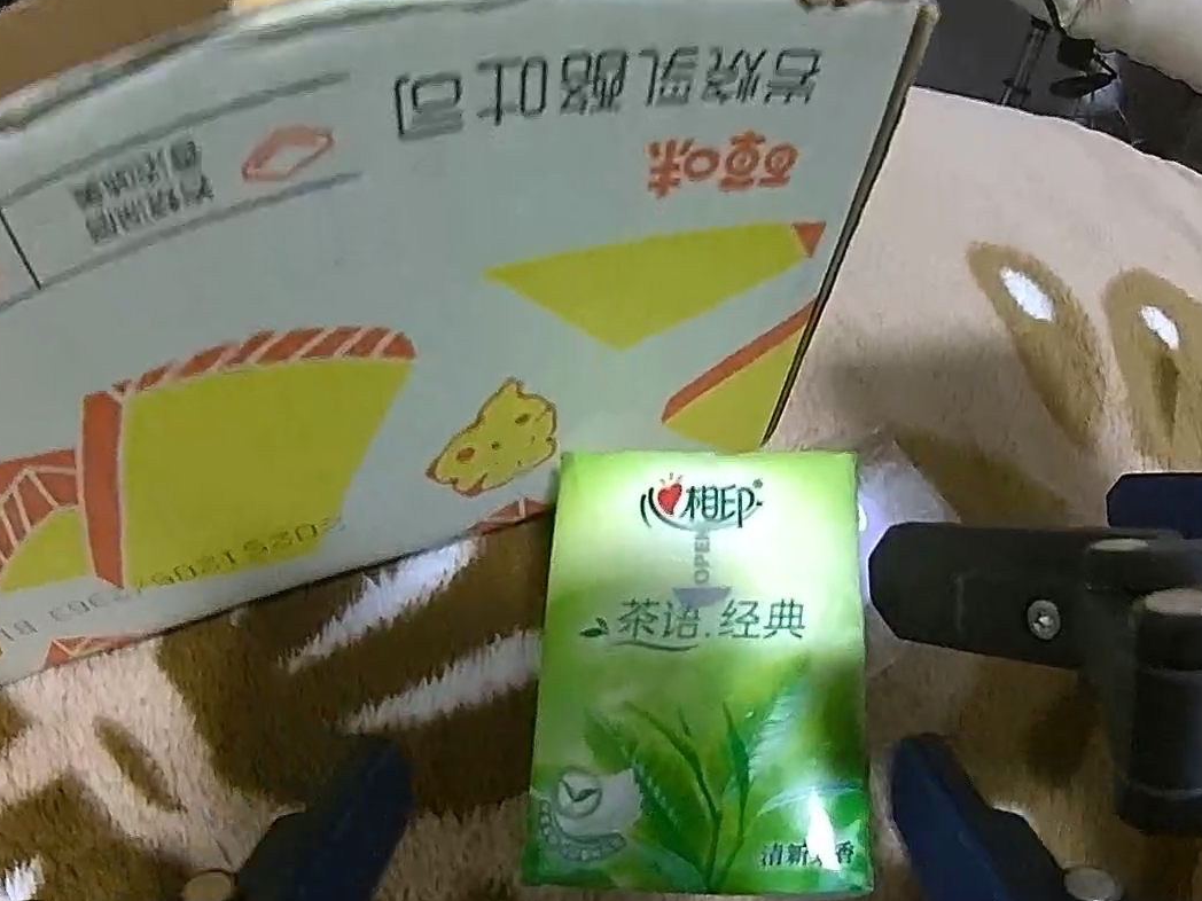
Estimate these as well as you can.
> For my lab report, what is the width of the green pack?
The breadth of the green pack is about 2.0 inches.
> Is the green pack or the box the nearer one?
Between the box and the green pack, the nearer to the camera turns out to be the box.
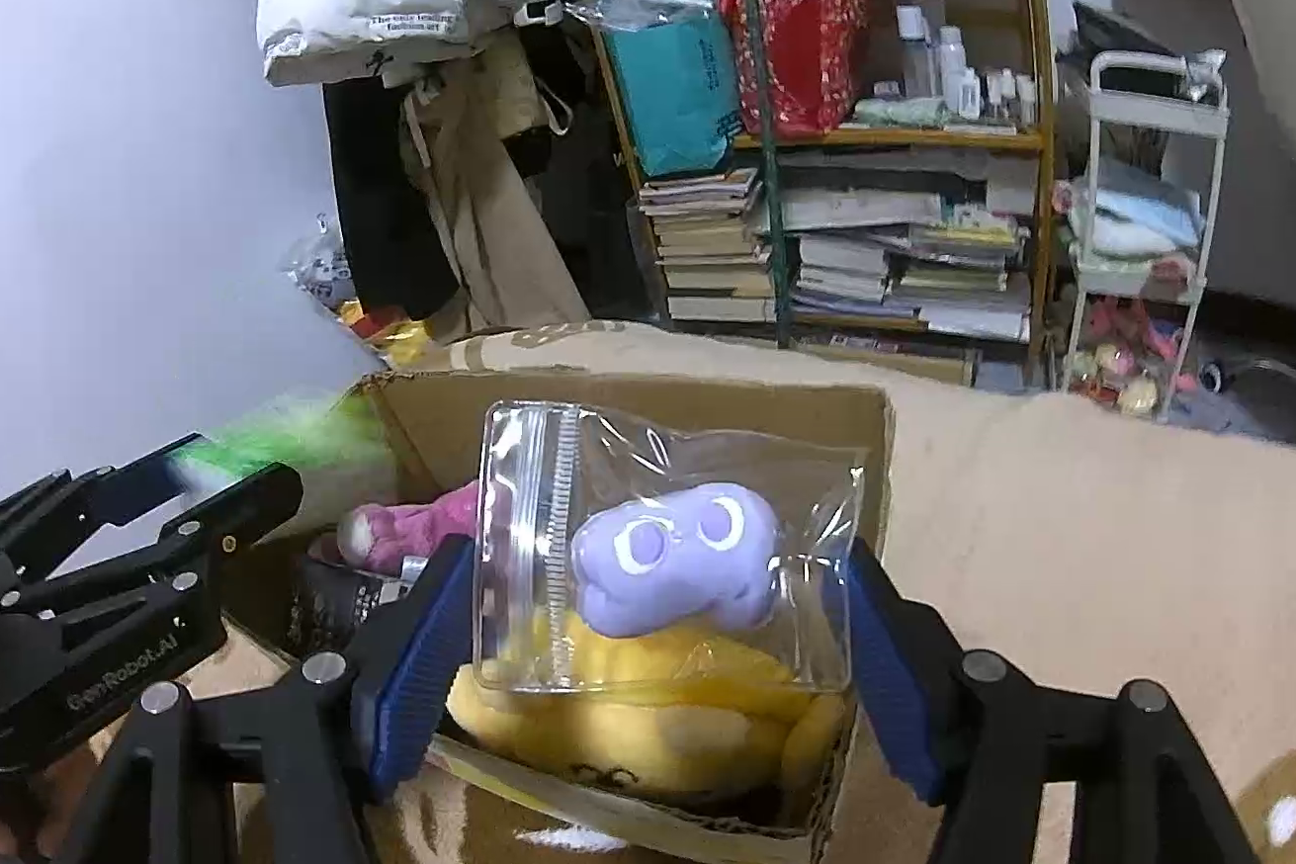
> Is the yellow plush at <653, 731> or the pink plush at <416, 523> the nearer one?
Between the pink plush at <416, 523> and the yellow plush at <653, 731>, the nearer to the camera turns out to be the yellow plush.
